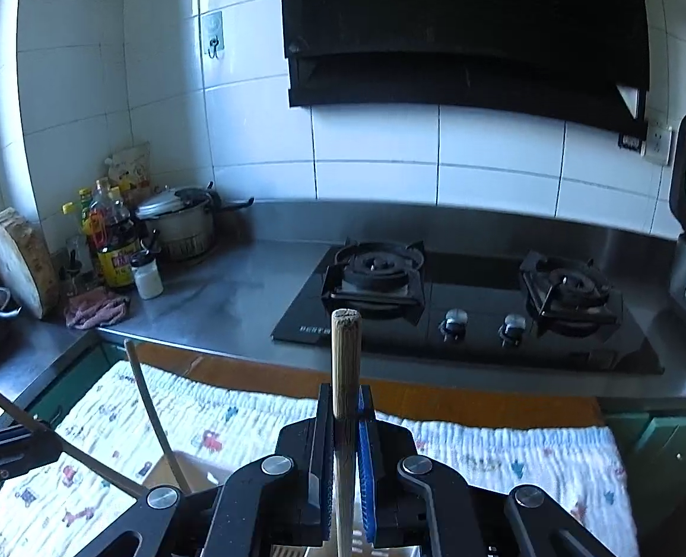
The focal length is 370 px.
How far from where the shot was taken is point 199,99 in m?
0.947

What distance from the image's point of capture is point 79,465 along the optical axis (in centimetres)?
35.1

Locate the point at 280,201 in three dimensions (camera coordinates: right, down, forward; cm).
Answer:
(-17.6, -22.1, 101.8)

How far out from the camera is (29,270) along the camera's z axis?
595mm

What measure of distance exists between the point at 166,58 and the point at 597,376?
4.484 feet

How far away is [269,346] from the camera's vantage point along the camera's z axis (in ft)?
2.031

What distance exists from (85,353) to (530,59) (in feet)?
3.915

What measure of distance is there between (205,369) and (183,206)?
527mm

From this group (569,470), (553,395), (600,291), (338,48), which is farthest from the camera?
(338,48)

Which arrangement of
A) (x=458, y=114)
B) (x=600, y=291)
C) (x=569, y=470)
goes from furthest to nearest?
(x=458, y=114)
(x=600, y=291)
(x=569, y=470)

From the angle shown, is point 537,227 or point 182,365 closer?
point 182,365

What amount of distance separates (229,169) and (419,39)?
656 mm

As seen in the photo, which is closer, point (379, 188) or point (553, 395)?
point (553, 395)

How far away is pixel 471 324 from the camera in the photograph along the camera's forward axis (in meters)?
0.652

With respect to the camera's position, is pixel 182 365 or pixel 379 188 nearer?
pixel 182 365

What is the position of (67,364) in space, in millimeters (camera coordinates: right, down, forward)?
(-600, 175, 613)

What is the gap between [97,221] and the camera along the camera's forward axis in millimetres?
778

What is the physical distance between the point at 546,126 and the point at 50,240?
1.349 metres

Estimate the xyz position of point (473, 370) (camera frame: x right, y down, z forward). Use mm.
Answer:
(209, 144, 545)

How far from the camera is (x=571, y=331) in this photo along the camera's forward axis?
0.607 metres

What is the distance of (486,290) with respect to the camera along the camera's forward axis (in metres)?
0.759

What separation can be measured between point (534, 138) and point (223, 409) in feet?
2.958

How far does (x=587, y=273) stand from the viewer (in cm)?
70.2
